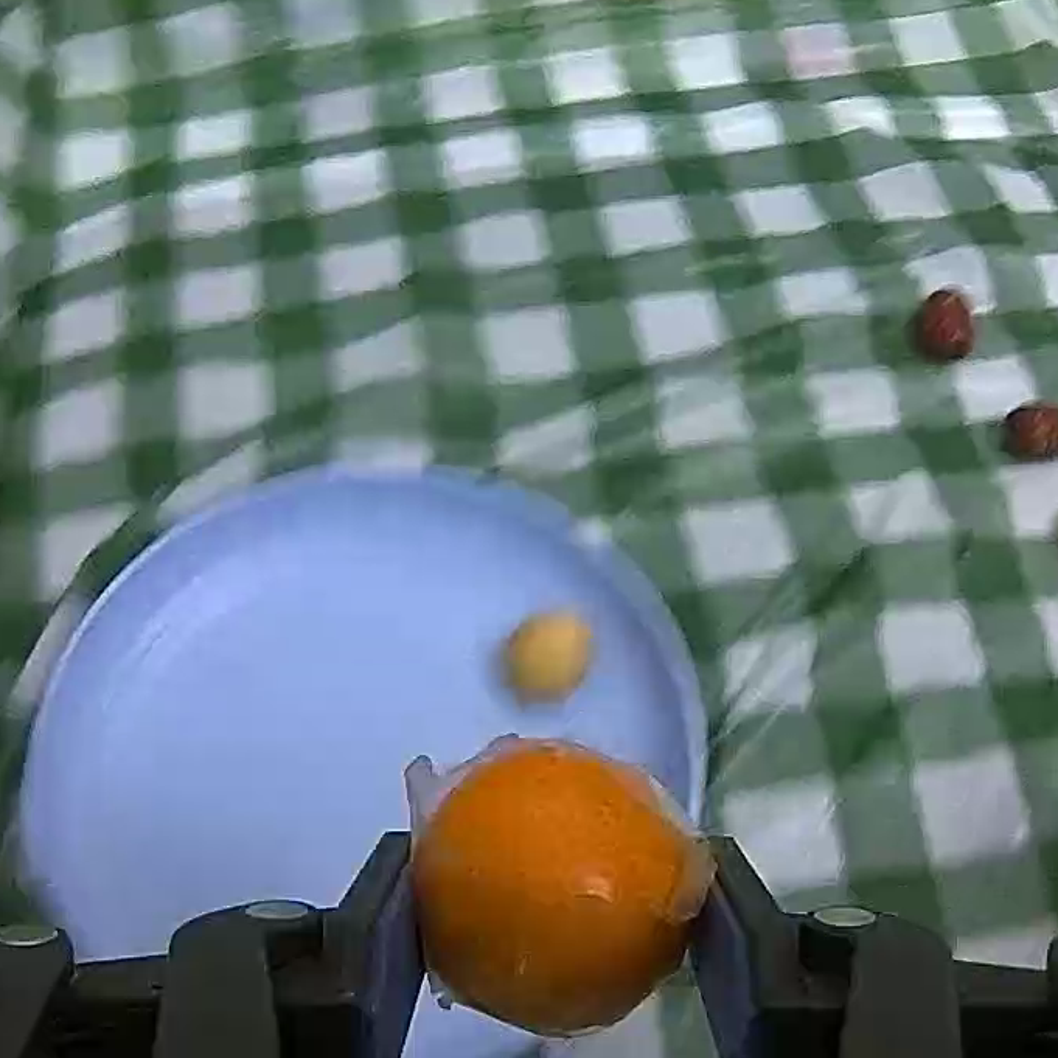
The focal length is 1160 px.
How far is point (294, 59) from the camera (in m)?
0.525
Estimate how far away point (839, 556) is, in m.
0.394
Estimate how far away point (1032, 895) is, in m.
0.325
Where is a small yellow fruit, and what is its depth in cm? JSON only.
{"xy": [552, 648], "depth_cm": 35.3}
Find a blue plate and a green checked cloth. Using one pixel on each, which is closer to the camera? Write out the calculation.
Blue plate: at (232, 720), depth ≈ 35.1 cm
Green checked cloth: at (440, 3), depth ≈ 52.5 cm
Comparison: 35.1 < 52.5
Closer: blue plate
